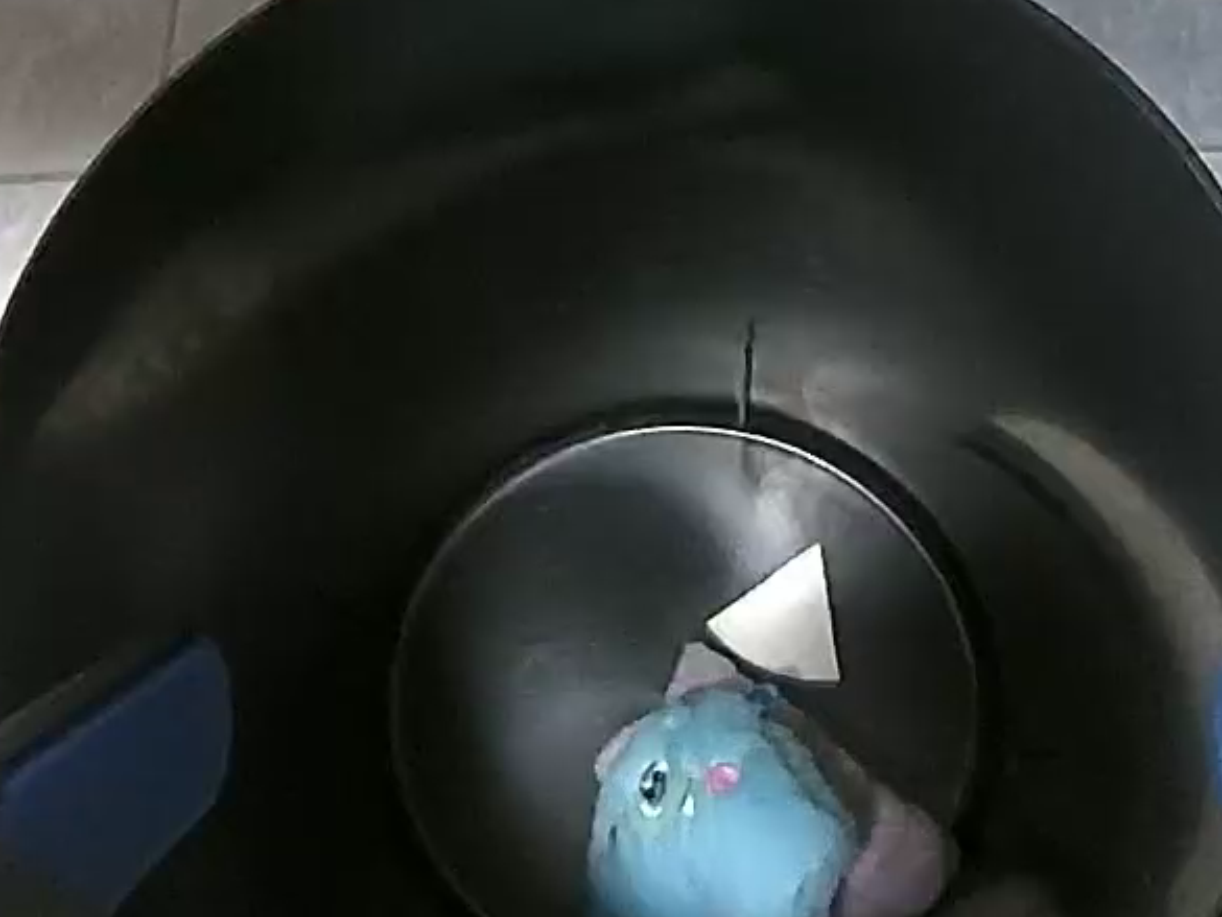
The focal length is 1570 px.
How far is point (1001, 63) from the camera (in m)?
0.272
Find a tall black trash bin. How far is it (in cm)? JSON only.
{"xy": [324, 333], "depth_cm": 33.4}
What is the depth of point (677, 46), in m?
0.304
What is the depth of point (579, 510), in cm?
49.8
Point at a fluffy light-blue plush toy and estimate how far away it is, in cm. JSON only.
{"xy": [713, 855], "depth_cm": 38.7}
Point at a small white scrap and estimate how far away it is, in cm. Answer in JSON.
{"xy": [780, 636], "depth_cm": 47.6}
